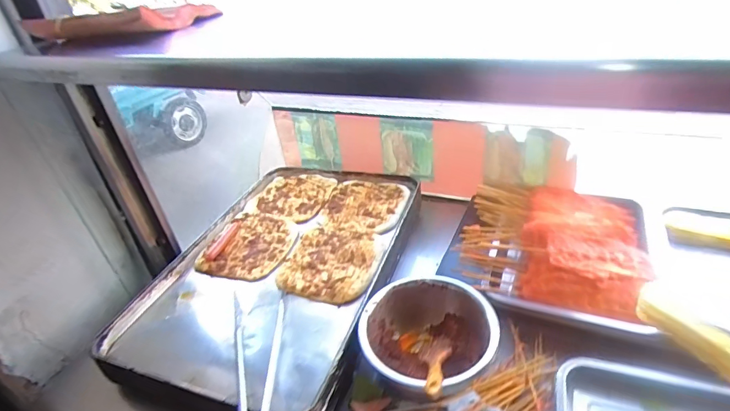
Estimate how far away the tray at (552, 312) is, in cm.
74.4
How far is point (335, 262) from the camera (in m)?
0.766
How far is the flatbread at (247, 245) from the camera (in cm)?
84.8
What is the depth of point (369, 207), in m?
0.914
